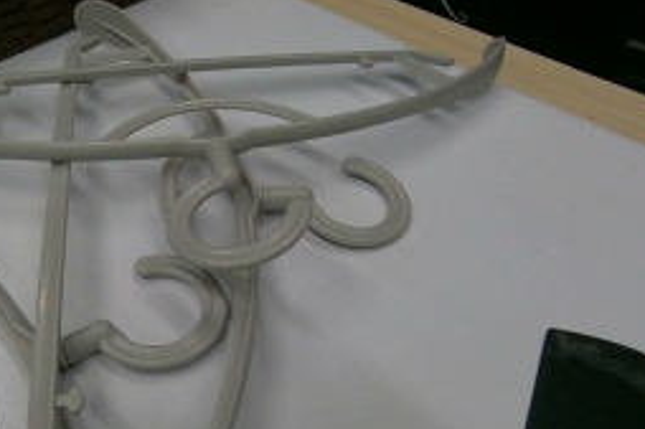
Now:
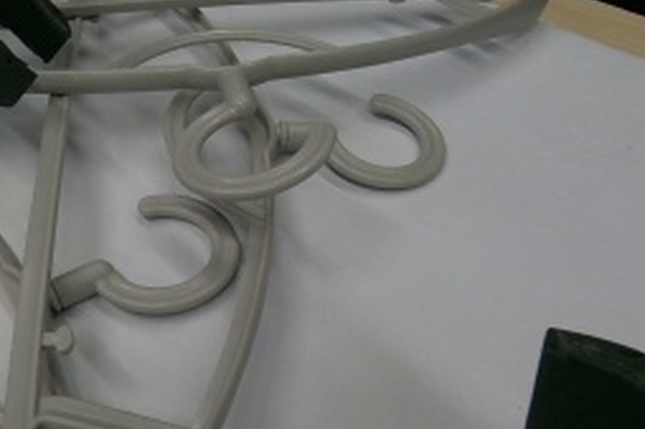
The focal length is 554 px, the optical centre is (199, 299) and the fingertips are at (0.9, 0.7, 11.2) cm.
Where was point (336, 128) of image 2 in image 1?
[312, 190]
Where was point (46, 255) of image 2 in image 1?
[56, 317]
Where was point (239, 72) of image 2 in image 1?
[226, 145]
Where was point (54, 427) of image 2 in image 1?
out of view
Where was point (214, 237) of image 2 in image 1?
[204, 295]
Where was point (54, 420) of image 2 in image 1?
out of view
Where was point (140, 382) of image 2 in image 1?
out of view
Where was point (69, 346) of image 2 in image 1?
[80, 406]
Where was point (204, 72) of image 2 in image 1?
[193, 143]
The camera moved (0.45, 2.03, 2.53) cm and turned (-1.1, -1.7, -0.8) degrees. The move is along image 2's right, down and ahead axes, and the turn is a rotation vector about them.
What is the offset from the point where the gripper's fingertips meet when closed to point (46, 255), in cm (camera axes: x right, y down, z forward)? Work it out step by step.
In image 1: (56, 317)
Lens distortion: small
Corrected for the turn = (56, 317) rotated by (1.1, 1.7, 0.8) degrees = (73, 304)
Shift in y = 304 - 255 = 49 px
Pixels from centre = 304 - 299 = 5 px
Depth = (focal length * move down - pixels from centre * move ahead) / shift = (554 * 2.03 - 5 * 2.53) / 49 = (1124.62 - 12.65) / 49 = 1111.97 / 49 = 22.7 cm
Right of the camera = (x - centre x) * depth / focal length = (46 - 199) * 22.7 / 554 = -6.3 cm
Down from the camera = (y - centre y) * depth / focal length = (255 - 299) * 22.7 / 554 = -1.8 cm
Offset = (right, down, depth) - fingertips = (-6.3, -1.8, 22.7) - (0.9, 0.7, 11.2) = (-7.2, -2.5, 11.5) cm
Between the fingers? no
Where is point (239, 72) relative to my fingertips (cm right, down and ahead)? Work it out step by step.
In image 1: (226, 145)
Lens distortion: small
Corrected for the turn = (226, 145) rotated by (1.1, 1.7, 0.8) degrees = (245, 134)
Shift in y = 134 - 72 = 62 px
Pixels from centre = 134 - 299 = -165 px
Depth = (focal length * move down - pixels from centre * move ahead) / shift = (554 * 2.03 - (-165) * 2.53) / 62 = (1124.62 - (-417.45)) / 62 = 1542.07 / 62 = 24.9 cm
Right of the camera = (x - centre x) * depth / focal length = (239 - 199) * 24.9 / 554 = 1.8 cm
Down from the camera = (y - centre y) * depth / focal length = (72 - 299) * 24.9 / 554 = -10.2 cm
Offset = (right, down, depth) - fingertips = (1.8, -10.2, 24.9) - (0.9, 0.7, 11.2) = (0.9, -10.9, 13.7) cm
Between the fingers? no
